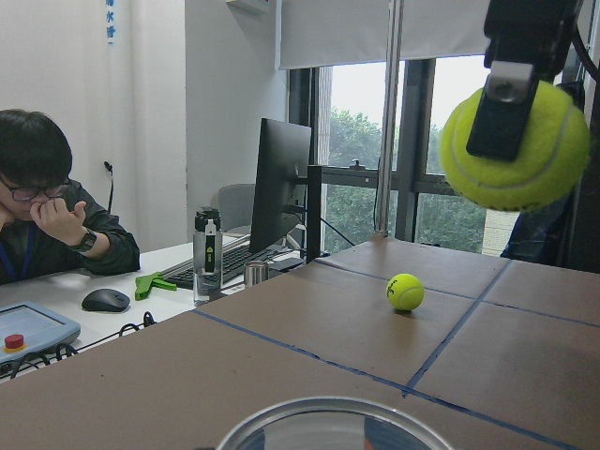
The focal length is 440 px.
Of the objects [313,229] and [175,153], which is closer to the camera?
[313,229]

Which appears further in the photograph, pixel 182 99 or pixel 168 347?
pixel 182 99

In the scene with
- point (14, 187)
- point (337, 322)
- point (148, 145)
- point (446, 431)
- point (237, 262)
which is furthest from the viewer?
point (148, 145)

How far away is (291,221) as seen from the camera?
1294mm

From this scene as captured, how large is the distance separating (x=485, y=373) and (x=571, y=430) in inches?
5.00

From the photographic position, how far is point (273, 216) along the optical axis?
1.123 metres

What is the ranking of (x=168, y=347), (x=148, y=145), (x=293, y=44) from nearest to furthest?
(x=168, y=347) < (x=148, y=145) < (x=293, y=44)

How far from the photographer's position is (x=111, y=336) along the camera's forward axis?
2.843 feet

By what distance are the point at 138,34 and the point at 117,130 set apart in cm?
53.3

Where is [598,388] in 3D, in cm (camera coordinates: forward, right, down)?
(56.4, 38.8, 21.0)

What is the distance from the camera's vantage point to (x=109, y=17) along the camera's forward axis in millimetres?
2303

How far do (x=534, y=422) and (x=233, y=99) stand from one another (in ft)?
7.874

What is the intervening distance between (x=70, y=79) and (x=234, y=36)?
37.25 inches

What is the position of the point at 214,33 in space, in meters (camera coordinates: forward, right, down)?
(2.383, -0.471, -1.062)

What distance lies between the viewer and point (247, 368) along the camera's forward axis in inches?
22.91

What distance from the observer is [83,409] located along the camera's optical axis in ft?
1.587

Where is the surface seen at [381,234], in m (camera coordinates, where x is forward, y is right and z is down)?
(1.388, 0.257, 0.023)

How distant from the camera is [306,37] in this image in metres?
2.736

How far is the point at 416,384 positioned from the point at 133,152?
2352 millimetres

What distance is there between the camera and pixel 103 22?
237.9 cm

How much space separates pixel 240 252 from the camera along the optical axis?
4.880ft

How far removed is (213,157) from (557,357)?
7.017 feet

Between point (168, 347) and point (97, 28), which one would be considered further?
point (97, 28)
